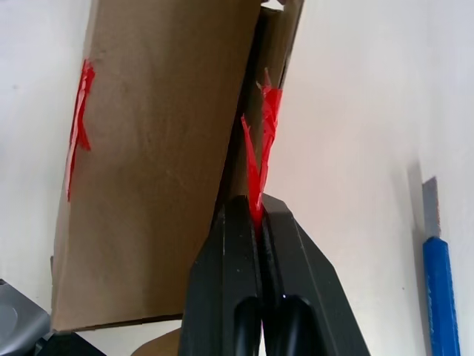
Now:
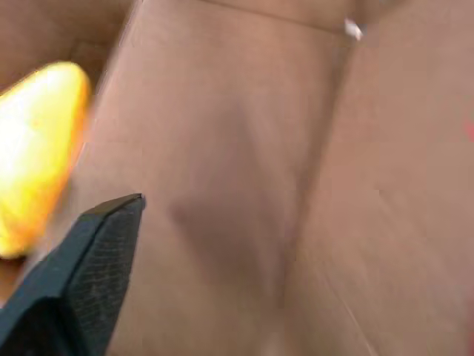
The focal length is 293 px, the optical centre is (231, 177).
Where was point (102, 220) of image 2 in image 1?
on the gripper
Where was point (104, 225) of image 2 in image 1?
on the gripper
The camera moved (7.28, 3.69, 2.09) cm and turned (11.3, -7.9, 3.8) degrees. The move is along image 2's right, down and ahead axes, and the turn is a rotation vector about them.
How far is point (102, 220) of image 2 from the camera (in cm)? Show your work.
Match in image 1: it moves with the camera, so can't triangulate
Estimated depth ≈ 7.0 cm
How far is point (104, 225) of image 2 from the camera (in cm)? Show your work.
Match in image 1: it moves with the camera, so can't triangulate
Estimated depth ≈ 7.0 cm
